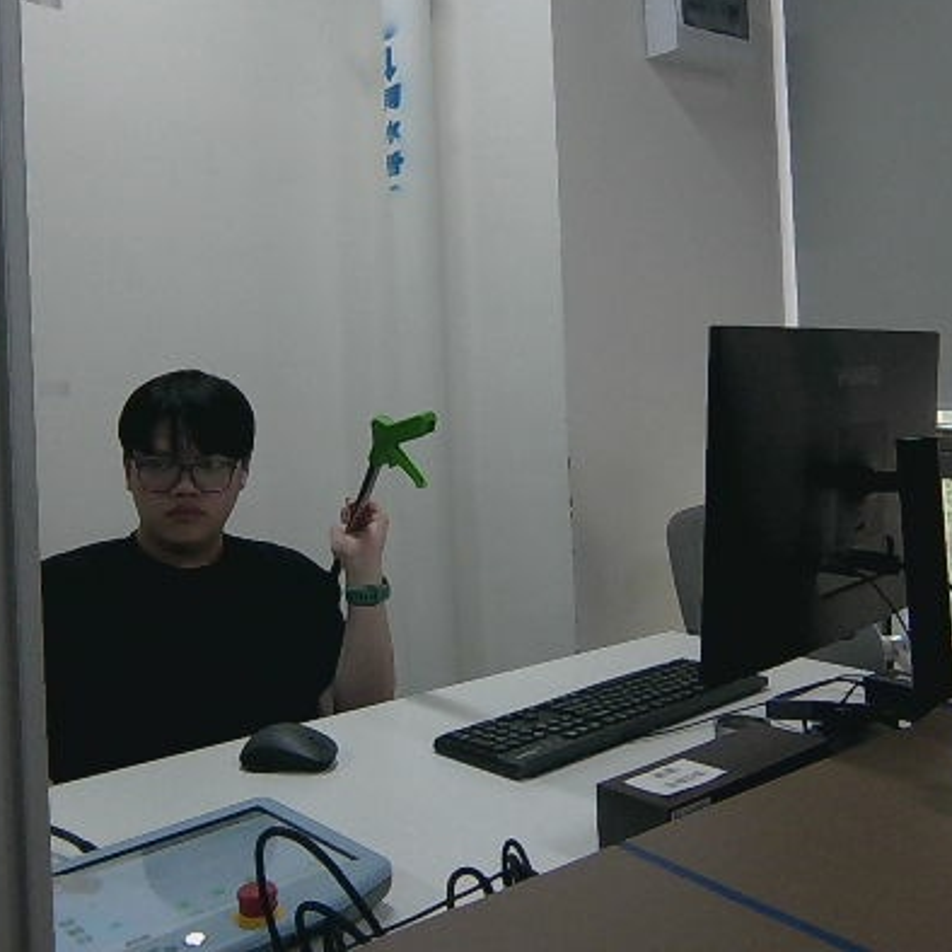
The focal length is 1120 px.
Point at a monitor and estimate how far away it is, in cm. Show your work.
Location: (822, 527)
Edges: (827, 644), (835, 330)
Size in the image = √((835 − 827)² + (644 − 330)²) = 314 px
True size ≈ 32.0 cm
Depth = focal length × true size ÷ size in the image = 1120 × 32.0 ÷ 314 = 114.1 cm
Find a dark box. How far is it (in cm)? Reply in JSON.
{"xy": [757, 752], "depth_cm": 100.8}
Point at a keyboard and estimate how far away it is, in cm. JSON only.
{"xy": [544, 735], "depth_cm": 123.6}
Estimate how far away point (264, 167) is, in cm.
274.4
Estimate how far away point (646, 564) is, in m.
2.576
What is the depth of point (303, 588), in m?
1.697
